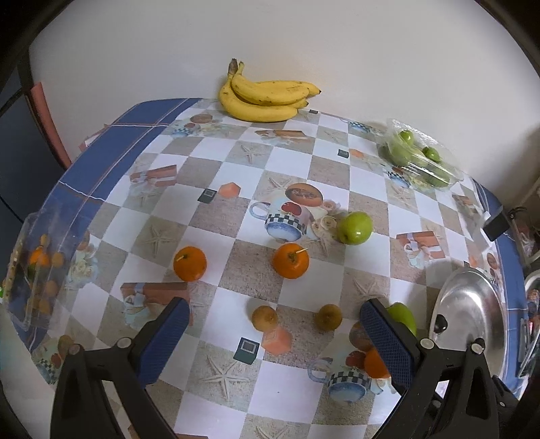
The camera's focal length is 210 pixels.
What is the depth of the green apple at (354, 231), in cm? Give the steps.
True size ≈ 4.0 cm
Opposite edges: (354, 211), (354, 245)
Size in the image = 245 − 211 = 34 px
Distance from the camera = focal length × true size / size in the image = 210 × 4.0 / 34 = 24.7 cm
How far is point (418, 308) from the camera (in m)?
0.211
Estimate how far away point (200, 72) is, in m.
0.382
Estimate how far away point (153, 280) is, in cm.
21.0
